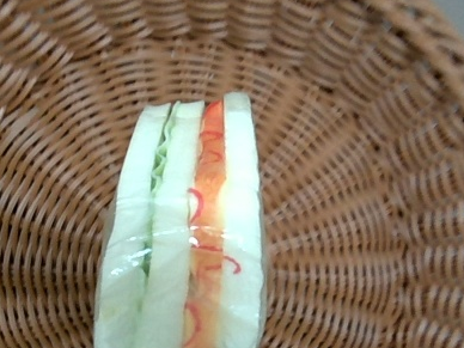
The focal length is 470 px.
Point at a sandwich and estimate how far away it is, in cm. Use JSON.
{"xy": [181, 297], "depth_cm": 13.1}
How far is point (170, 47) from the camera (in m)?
0.22
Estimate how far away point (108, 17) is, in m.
0.20
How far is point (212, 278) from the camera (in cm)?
13.5
